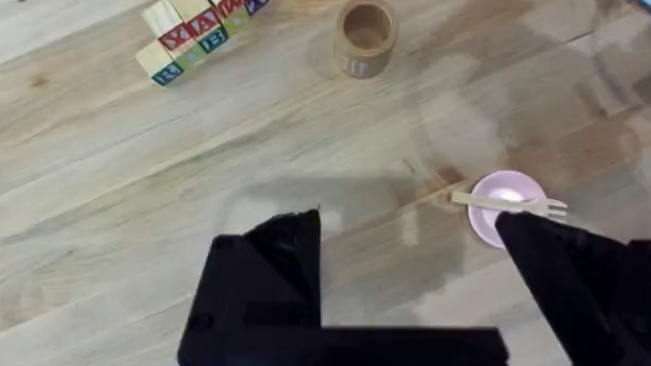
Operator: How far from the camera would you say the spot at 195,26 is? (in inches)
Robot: About 15.1 inches.
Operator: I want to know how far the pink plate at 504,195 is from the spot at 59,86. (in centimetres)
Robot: It comes to 49.4 centimetres.
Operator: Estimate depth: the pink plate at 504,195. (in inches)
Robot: About 15.9 inches from the camera.
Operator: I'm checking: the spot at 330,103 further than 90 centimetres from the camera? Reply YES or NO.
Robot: NO
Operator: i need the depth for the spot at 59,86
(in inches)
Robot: It's 16.9 inches away.
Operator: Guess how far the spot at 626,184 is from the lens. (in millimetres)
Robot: The camera is 406 millimetres from the spot at 626,184.
